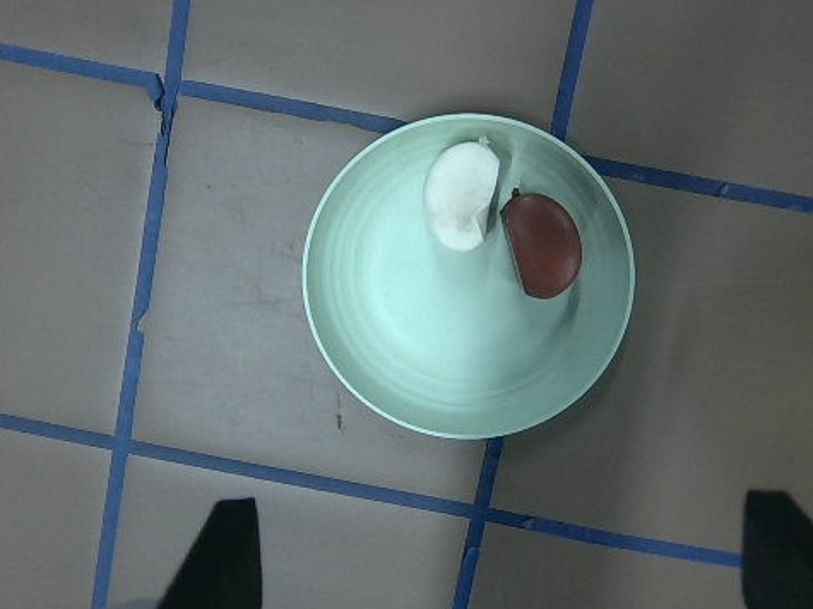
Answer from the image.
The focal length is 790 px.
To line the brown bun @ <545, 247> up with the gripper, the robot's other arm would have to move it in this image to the left.
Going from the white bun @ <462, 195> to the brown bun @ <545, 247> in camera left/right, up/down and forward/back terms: 0.048 meters right, 0.030 meters down and 0.002 meters forward.
